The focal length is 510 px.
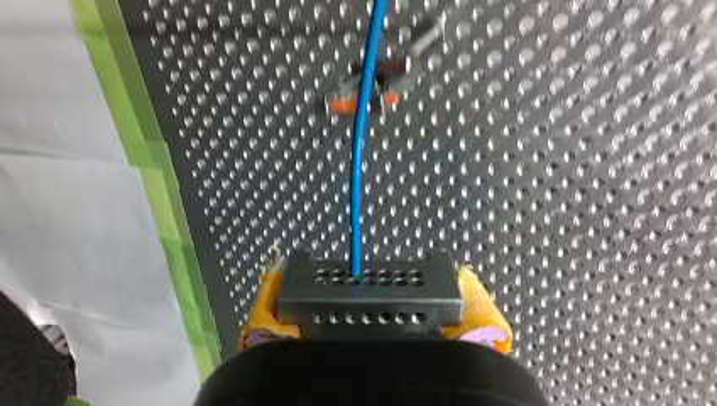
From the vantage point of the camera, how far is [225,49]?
0.401 meters

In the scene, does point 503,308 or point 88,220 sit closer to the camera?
point 503,308

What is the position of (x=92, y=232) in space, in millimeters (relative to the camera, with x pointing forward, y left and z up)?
(572, 300, -17)

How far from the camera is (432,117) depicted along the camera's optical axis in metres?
0.373

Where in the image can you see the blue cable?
[357, 188]

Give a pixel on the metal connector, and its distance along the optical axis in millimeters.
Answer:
(372, 315), 110 millimeters

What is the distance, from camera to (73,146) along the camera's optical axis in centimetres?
50.9

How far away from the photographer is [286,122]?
1.362 feet

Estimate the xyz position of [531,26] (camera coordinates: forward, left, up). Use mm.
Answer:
(323, -108, 121)

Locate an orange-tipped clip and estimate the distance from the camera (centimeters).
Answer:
[391,98], 37.5 centimeters

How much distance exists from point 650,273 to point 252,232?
336 mm

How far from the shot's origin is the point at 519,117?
13.93 inches

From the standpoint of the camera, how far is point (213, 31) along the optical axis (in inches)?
15.61

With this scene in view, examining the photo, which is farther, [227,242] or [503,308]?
[227,242]

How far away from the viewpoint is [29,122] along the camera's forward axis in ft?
1.687

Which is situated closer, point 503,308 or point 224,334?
point 503,308

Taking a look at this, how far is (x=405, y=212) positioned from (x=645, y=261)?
0.181 meters

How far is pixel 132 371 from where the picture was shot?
27.17 inches

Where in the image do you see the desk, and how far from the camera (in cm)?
(548, 170), 36.6 cm

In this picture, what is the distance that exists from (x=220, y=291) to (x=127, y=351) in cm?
22.3

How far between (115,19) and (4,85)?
0.564ft
